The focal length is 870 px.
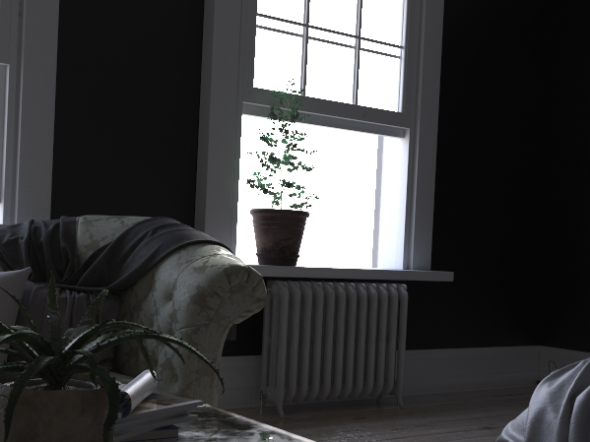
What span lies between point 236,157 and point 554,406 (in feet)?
8.43

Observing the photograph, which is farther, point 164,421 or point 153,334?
point 164,421

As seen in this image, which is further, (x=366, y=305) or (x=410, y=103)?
(x=410, y=103)

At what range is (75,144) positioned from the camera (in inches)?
192

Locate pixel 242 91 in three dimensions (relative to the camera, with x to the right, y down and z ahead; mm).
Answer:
(-318, -789, 5371)

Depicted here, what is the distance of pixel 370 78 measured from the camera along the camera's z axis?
5.98 metres

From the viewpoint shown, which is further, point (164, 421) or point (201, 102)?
point (201, 102)

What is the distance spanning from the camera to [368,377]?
5.60m

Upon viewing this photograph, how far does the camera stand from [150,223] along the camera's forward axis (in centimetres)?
400

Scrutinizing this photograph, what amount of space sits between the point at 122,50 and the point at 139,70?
14 cm

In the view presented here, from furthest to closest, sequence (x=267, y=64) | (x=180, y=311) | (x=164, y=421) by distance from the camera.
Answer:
(x=267, y=64), (x=180, y=311), (x=164, y=421)

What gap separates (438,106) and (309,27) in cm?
118

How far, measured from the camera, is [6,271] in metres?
3.91

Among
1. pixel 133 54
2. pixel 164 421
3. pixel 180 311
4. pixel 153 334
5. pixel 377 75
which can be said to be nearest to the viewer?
pixel 153 334

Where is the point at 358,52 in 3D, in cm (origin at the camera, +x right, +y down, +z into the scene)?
(42, -112, 591)

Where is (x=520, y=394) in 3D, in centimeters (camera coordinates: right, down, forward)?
(171, 132, 656)

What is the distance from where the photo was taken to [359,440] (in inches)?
183

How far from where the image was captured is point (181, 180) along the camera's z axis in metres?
5.26

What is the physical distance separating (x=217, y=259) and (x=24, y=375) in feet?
7.39

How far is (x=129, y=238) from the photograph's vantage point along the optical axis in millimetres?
3968

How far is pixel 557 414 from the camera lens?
3469mm

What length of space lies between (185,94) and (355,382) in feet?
7.07

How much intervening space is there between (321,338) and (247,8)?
2.07 meters
